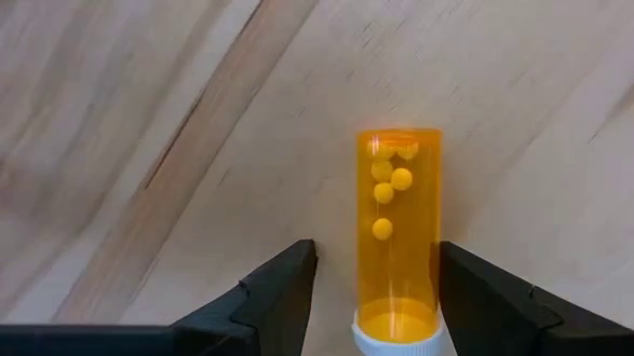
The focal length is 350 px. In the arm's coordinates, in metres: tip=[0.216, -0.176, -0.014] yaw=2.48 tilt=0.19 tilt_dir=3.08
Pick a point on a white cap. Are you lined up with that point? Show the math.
White cap: at (394, 354)
Where the gripper would land: (380, 258)
Gap right in the picture ≈ -0.001 m
Gap up in the picture ≈ -0.020 m
Picture right, in the arm's axes = (cos(yaw), sin(yaw)) = (cos(2.48), sin(2.48)) = (-0.789, 0.614)
Picture up, in the arm's axes = (-sin(yaw), cos(yaw)) = (-0.614, -0.789)
Move = gap right × picture right + gap up × picture up = -0.001 × (-0.789, 0.614) + (-0.020) × (-0.614, -0.789) = (0.013, 0.015) m
Goal = tip + move = (0.216, -0.176) + (0.013, 0.015) = (0.229, -0.161) m
Distance to move = √(0.013² + 0.015²) = 0.01985 m
Lined up (within 0.02 m)? 0.01985 < 0.02, so yes
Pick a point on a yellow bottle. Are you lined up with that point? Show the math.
Yellow bottle: at (396, 327)
Where the gripper would land: (380, 258)
Gap right in the picture ≈ 0.000 m
Gap up in the picture ≈ -0.014 m
Picture right, in the arm's axes = (cos(yaw), sin(yaw)) = (cos(2.48), sin(2.48)) = (-0.789, 0.614)
Picture up, in the arm's axes = (-sin(yaw), cos(yaw)) = (-0.614, -0.789)
Move = gap right × picture right + gap up × picture up = 0.000 × (-0.789, 0.614) + (-0.014) × (-0.614, -0.789) = (0.009, 0.011) m
Goal = tip + move = (0.216, -0.176) + (0.009, 0.011) = (0.225, -0.165) m
Distance to move = √(0.009² + 0.011²) = 0.014 m
Lined up (within 0.02 m)? 0.014 < 0.02, so yes
